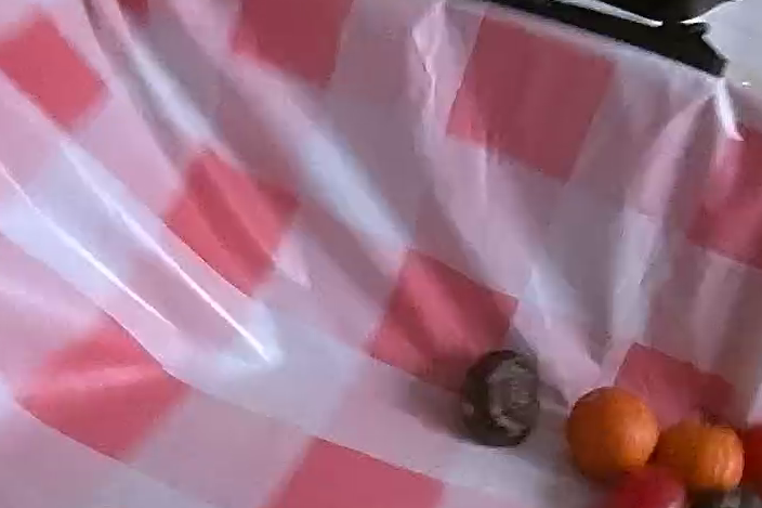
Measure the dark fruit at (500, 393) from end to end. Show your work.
Actual size ≈ 4.0 cm
Edge pixels: (500, 350), (500, 445)
Size in pixels = 445 − 350 = 95 px
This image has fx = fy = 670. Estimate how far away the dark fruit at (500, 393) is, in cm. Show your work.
Distance from the camera = focal length × actual size / size in pixels = 670 × 4.0 / 95 = 28.2 cm
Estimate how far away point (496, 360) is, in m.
0.280
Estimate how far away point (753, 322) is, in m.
0.263
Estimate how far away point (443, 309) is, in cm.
29.7
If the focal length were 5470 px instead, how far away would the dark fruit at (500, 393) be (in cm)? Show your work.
Distance from the camera = focal length × actual size / size in pixels = 5470 × 4.0 / 95 = 230.3 cm
